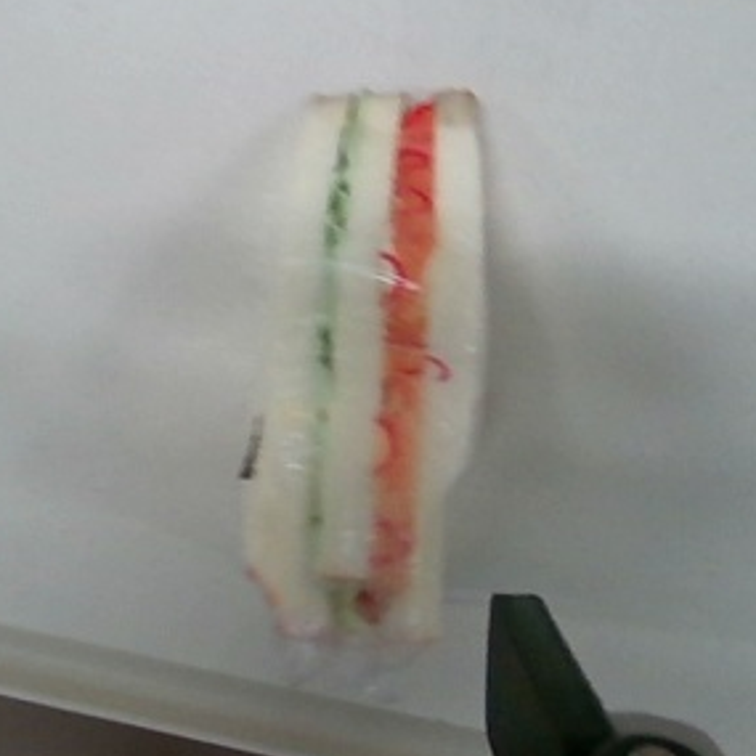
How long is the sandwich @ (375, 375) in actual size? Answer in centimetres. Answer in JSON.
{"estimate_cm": 13.8}
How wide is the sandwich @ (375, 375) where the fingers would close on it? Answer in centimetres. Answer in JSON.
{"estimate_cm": 5.2}
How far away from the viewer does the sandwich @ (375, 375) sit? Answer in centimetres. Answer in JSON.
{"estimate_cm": 23.9}
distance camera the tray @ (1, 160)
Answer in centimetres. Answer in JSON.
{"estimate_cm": 31.0}
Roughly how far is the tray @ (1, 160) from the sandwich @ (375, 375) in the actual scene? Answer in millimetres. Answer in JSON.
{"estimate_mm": 140}
